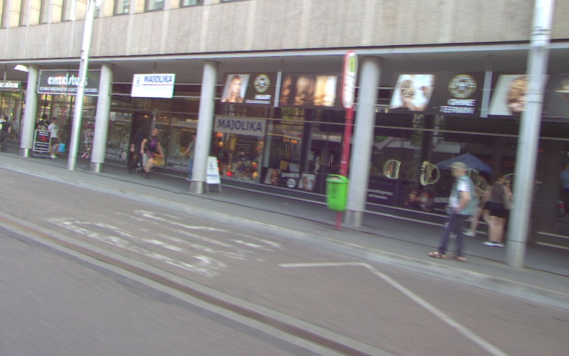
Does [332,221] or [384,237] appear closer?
[384,237]

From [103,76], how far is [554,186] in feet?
47.8

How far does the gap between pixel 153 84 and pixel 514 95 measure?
1064cm

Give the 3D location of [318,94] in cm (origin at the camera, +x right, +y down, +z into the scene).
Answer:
(87, -200, 981)

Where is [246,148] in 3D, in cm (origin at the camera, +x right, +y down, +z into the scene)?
(-215, -166, 2272)

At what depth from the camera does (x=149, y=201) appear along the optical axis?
379 inches

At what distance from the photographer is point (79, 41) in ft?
49.0

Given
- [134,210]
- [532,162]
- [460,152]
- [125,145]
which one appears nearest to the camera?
[532,162]

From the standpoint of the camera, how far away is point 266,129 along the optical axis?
1450 centimetres

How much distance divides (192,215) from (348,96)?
417 cm

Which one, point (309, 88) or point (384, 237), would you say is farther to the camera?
point (309, 88)

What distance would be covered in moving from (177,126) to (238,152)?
5.87 m

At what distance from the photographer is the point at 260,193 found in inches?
573

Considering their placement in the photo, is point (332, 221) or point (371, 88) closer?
point (371, 88)

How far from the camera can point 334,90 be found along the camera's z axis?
9.56 meters

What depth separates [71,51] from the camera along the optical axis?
15169 millimetres

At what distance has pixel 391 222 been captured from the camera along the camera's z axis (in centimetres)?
1054

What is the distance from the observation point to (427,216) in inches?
445

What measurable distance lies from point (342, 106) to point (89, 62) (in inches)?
403

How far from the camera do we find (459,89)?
7.92 meters

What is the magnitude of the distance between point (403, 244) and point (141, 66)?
11.2 meters

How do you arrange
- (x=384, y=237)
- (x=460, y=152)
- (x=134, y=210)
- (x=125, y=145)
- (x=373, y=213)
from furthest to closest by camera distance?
(x=125, y=145) > (x=460, y=152) > (x=373, y=213) > (x=134, y=210) > (x=384, y=237)

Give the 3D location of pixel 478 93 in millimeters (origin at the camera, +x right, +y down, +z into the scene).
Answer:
(3941, -1642, 7751)
